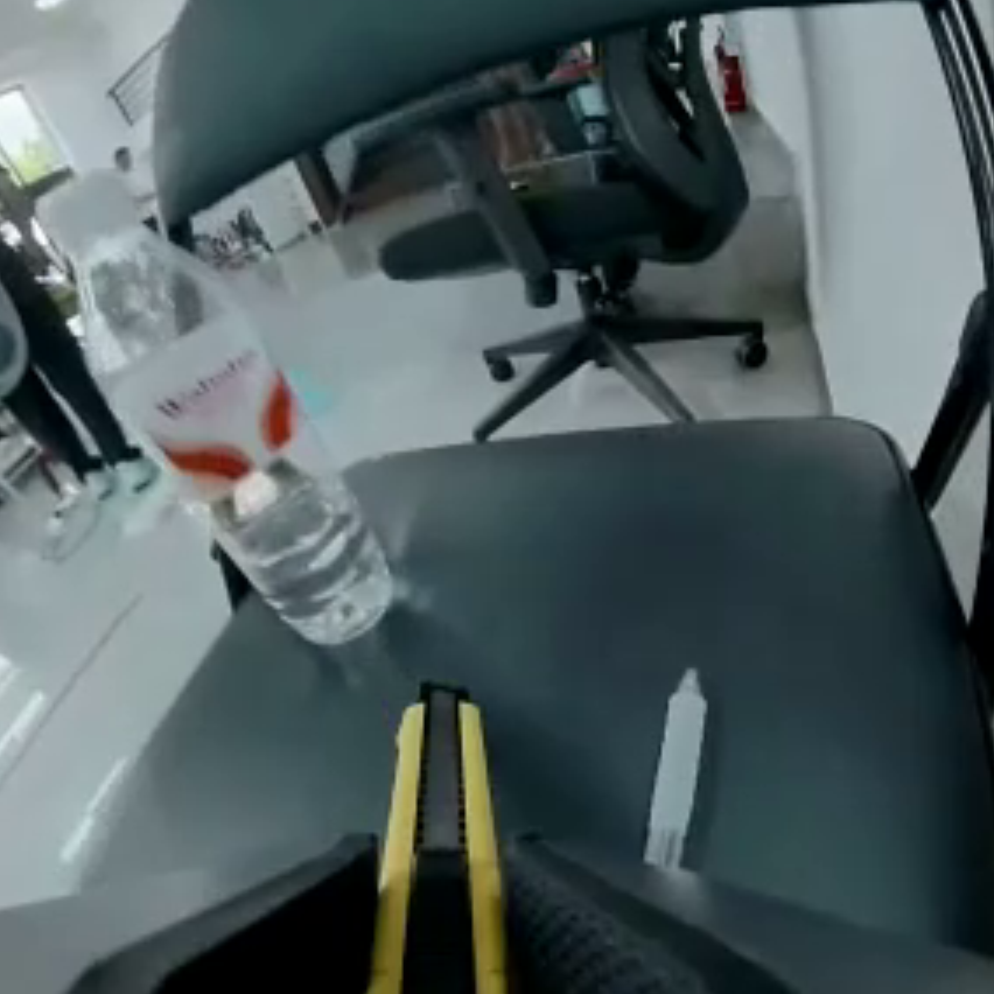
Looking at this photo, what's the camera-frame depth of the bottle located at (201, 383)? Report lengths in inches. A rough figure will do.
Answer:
It's about 7 inches away.
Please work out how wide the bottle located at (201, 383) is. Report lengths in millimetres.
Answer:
Approximately 53 millimetres.
